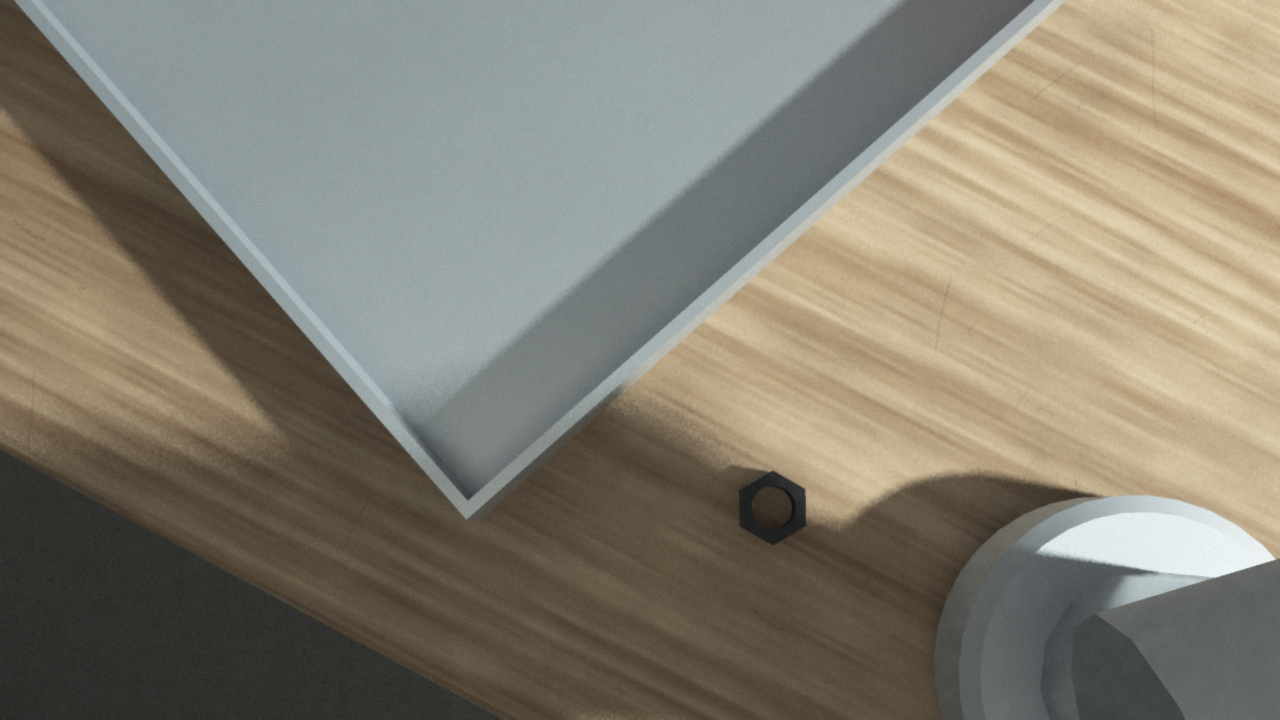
Tell me the distance between the nut at column 795, row 499 and the spot at column 947, row 572. Report lengths in cm.
About 4.4 cm.
How much distance separates the camera from the spot at column 947, row 572 (cm)?
About 35.9 cm.
Give an estimate of the distance between the spot at column 357, row 165 and the spot at column 299, row 38. Report lengths in cm.
About 3.8 cm.
70 cm: is the nut at column 795, row 499 farther than that from the camera?
Nope.
From where this photo was taken, how far away is the spot at column 117, row 193 (cm)?
About 36.9 cm.
How far is the spot at column 1133, row 613 from where the picture was taken (cm)?
About 22.4 cm.
Give an estimate of the distance between the spot at column 117, row 193 and the spot at column 1107, row 506. Report lengths in cm.
About 26.0 cm.
What's the distance from my viewpoint to the spot at column 326, row 307 (cm)?
About 36.3 cm.
